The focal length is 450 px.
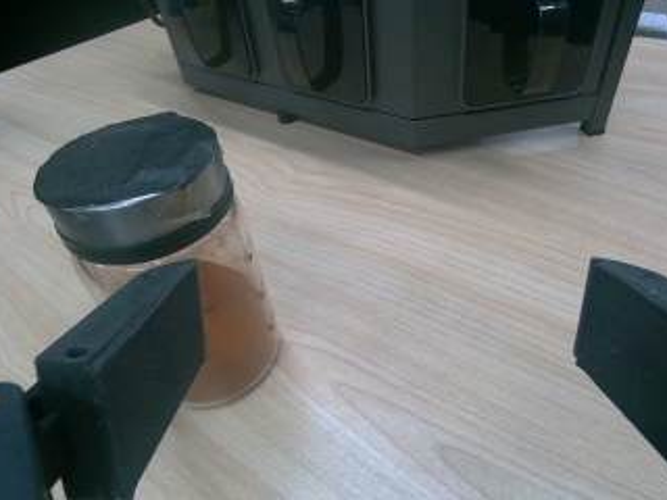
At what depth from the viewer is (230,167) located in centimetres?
33.0

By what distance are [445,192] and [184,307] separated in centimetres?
22.5

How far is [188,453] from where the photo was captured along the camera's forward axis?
0.18m

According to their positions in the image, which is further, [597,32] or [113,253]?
[597,32]

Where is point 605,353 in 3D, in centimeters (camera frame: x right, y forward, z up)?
(5.5, 8.8, -2.1)

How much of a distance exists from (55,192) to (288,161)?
20.4 cm

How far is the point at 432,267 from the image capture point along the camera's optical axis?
23.9cm

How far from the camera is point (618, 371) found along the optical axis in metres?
0.09

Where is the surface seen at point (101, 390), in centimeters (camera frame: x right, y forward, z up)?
(-3.2, 6.3, -1.9)

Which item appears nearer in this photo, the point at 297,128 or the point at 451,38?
the point at 451,38

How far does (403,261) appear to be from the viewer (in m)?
0.24

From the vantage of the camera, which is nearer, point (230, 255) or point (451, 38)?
point (230, 255)

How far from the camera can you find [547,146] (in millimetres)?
310

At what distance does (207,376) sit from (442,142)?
219mm

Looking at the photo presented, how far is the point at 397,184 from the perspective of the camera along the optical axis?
0.30 metres

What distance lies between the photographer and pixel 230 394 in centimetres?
19.3

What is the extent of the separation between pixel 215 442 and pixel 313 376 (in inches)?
1.90
